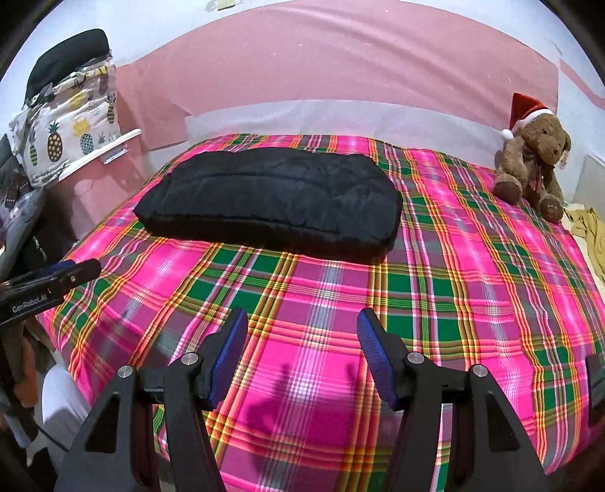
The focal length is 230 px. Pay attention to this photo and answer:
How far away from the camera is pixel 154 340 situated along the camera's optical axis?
24.4 cm

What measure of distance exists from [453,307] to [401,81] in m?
0.772

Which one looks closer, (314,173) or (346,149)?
(314,173)

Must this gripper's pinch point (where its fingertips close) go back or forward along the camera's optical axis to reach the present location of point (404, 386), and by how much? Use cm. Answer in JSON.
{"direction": "back", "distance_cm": 6.4}

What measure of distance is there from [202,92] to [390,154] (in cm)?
84.7

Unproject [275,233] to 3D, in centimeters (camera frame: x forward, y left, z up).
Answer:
(34.7, 3.8, 3.1)

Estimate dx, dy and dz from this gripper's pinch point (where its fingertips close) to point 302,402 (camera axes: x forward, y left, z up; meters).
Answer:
(0.072, 0.000, -0.113)

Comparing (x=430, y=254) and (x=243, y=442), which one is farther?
(x=430, y=254)

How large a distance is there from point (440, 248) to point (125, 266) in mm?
581

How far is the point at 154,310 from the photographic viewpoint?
11.03 inches

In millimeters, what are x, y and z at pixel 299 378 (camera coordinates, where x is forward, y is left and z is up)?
(222, 1, -130)

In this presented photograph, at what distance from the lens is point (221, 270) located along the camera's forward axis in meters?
0.349

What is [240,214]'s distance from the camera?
0.341m

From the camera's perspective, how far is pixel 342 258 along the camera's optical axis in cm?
35.7

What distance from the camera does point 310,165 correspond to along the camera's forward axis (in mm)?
388

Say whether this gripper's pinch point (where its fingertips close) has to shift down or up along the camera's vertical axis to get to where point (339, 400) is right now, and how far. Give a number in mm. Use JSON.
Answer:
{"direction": "down", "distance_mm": 111}

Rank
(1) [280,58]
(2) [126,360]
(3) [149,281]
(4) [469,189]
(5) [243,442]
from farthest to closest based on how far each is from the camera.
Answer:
1. (1) [280,58]
2. (4) [469,189]
3. (3) [149,281]
4. (2) [126,360]
5. (5) [243,442]

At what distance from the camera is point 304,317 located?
0.282m

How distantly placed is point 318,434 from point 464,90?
3.343ft

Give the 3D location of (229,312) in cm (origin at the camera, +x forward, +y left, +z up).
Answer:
(28.7, 9.3, -7.5)

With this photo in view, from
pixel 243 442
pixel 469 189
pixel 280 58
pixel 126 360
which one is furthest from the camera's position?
pixel 280 58

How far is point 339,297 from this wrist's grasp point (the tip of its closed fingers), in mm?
185

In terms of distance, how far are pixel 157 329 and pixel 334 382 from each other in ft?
0.760

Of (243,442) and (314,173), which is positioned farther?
(314,173)

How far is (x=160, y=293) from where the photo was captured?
0.305 meters

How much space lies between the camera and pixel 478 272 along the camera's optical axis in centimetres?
31.9

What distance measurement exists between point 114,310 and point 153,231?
0.635 feet
